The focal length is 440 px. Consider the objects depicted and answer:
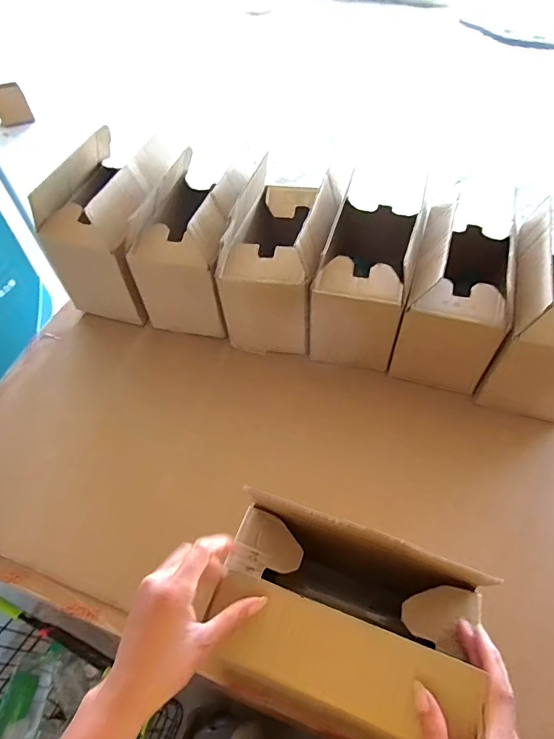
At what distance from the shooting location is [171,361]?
76.1cm

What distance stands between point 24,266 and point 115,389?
1.628 feet

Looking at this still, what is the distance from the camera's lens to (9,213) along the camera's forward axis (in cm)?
95.9

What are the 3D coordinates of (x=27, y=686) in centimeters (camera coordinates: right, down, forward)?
(-39.7, 50.7, 68.7)

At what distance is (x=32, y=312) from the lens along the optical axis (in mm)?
1087

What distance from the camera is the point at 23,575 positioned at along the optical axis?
1.810 ft

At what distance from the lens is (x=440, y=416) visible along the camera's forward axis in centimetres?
70.3

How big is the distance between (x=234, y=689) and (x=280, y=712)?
5.7 centimetres

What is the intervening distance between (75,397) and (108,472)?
0.142 metres

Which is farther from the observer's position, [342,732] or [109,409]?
[109,409]

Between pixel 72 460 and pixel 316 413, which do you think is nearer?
pixel 72 460

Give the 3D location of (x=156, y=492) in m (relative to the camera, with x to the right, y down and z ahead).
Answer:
(-0.178, 0.184, 0.653)

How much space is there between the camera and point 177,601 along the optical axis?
0.317 metres

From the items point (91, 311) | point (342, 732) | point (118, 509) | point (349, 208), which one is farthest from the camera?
point (91, 311)

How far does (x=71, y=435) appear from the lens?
0.692m

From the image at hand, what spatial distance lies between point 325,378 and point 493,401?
0.860 feet

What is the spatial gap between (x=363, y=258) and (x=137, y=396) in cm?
42.4

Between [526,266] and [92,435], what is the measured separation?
66.8 cm

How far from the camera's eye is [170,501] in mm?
652

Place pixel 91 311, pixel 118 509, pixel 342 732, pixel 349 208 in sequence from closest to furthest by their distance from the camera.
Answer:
pixel 342 732, pixel 118 509, pixel 349 208, pixel 91 311

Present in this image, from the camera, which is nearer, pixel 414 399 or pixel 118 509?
pixel 118 509

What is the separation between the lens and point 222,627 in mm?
332

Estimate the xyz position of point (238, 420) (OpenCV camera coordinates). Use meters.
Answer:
(-0.063, 0.085, 0.724)
